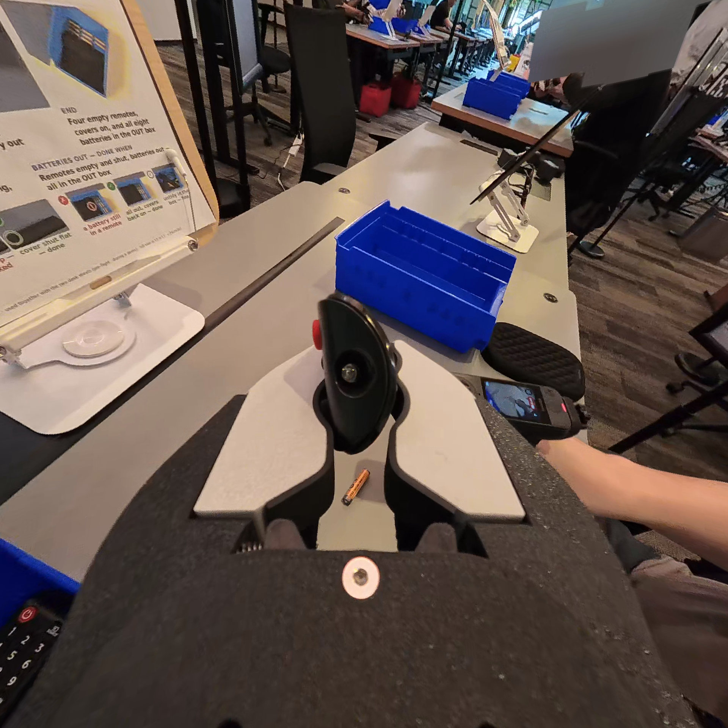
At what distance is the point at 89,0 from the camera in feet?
0.793

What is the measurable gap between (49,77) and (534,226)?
46.38 inches

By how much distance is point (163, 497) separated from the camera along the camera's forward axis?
6.4cm

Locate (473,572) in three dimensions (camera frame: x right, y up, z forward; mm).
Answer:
(18, -34, 50)

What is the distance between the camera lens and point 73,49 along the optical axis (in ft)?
0.786

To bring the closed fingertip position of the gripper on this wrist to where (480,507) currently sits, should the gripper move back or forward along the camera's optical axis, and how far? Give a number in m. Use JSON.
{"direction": "back", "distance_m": 0.080}

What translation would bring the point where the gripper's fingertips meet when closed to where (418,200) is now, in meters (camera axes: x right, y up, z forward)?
(0.172, 0.502, 0.810)

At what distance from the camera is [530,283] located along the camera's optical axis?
0.733 m

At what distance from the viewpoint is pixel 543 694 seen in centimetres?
3.9

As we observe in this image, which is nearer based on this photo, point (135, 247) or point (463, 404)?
point (463, 404)

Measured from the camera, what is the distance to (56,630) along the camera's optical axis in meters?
0.223

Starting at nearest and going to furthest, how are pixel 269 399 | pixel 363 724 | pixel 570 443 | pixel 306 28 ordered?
pixel 363 724 < pixel 269 399 < pixel 570 443 < pixel 306 28

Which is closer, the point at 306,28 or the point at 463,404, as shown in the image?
the point at 463,404

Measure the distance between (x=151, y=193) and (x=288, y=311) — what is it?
23.4 centimetres

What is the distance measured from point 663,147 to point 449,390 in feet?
7.211

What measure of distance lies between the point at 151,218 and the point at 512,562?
0.399 meters

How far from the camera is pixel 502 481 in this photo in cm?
7.0

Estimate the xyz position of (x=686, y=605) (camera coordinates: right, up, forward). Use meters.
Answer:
(0.372, -0.279, 0.352)

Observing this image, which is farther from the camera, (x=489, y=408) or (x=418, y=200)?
(x=418, y=200)

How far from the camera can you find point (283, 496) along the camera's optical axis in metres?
0.065

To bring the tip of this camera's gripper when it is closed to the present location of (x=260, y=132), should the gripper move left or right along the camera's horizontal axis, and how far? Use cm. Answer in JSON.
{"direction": "left", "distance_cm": 95.8}

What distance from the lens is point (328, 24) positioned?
113.5 cm

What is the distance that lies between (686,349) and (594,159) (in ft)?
4.647

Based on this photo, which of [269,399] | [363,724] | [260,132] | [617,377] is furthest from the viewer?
[260,132]

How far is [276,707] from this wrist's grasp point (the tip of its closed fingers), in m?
0.118

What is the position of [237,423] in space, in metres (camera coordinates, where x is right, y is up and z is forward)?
(-0.035, -0.016, 0.084)

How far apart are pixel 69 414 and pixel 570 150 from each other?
2099mm
